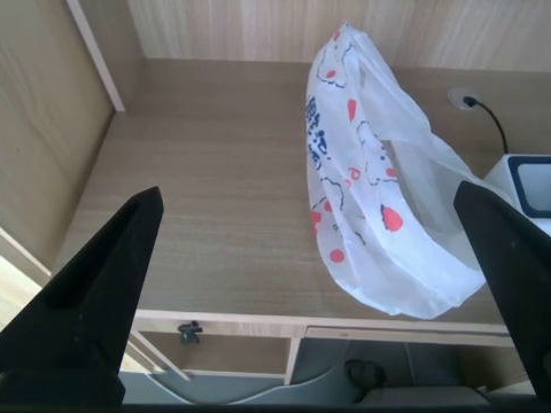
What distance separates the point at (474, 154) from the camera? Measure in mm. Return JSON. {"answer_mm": 580}
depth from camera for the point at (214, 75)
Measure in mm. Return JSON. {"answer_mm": 661}
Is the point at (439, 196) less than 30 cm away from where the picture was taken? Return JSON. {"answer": false}
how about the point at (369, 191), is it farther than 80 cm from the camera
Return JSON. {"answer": false}
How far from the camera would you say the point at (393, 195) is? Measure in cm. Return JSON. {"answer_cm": 37.4}
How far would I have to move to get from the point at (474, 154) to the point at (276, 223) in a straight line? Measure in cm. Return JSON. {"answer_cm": 32.6}
